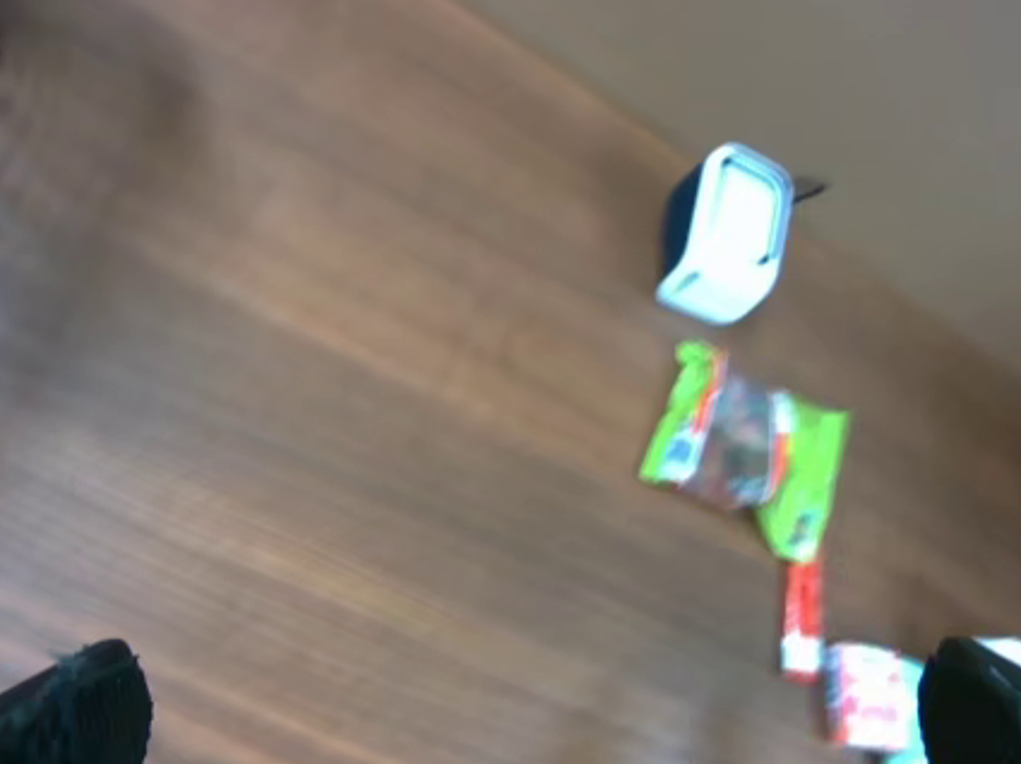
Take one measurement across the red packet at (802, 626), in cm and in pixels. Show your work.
Actual size ≈ 9.2 cm
Edges: (802, 563), (802, 681)
Apparent size = 681 - 563 = 118 px
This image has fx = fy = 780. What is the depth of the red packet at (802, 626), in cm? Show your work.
Depth = focal length × actual size / apparent size = 780 × 9.2 / 118 = 60.8 cm
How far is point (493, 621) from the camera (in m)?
0.493
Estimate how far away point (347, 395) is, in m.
0.503
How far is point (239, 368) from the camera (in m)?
0.476
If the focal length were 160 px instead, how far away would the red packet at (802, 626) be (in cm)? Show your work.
Depth = focal length × actual size / apparent size = 160 × 9.2 / 118 = 12.5 cm
